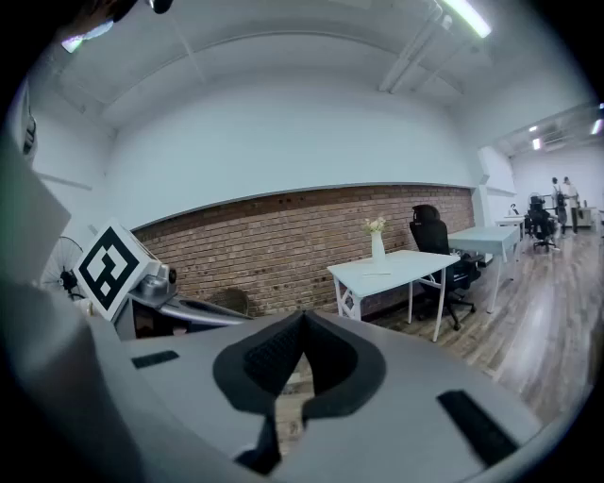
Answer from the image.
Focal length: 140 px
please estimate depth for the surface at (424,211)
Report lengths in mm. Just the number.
1034
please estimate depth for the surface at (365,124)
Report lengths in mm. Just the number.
1208
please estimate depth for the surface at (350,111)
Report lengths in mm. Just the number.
1186
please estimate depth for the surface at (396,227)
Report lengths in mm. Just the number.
1408
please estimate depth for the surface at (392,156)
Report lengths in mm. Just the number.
1247
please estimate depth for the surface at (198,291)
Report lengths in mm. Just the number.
1209
